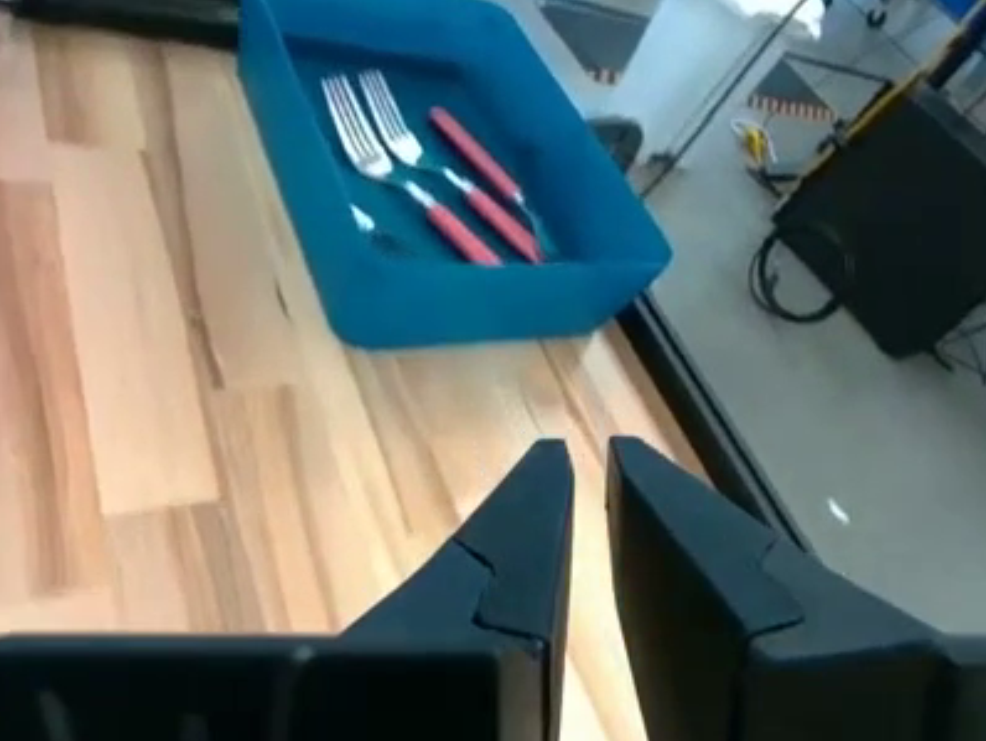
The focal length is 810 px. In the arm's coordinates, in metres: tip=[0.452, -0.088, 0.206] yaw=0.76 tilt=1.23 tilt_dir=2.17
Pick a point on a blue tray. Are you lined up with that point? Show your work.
Blue tray: at (474, 313)
Going straight down, the gripper lands: below the picture
Gap right in the picture ≈ 0.039 m
Gap up in the picture ≈ 0.230 m
Picture right, in the arm's axes = (cos(yaw), sin(yaw)) = (cos(0.76), sin(0.76)) = (0.725, 0.689)
Picture up, in the arm's axes = (-sin(yaw), cos(yaw)) = (-0.689, 0.725)
Move = gap right × picture right + gap up × picture up = 0.039 × (0.725, 0.689) + 0.230 × (-0.689, 0.725) = (-0.130, 0.194) m
Goal = tip + move = (0.452, -0.088) + (-0.130, 0.194) = (0.322, 0.106) m
Length of the move = √((-0.130)² + 0.194²) = 0.234 m
Lined up (within 0.02 m)? 0.234 ≥ 0.02, so no
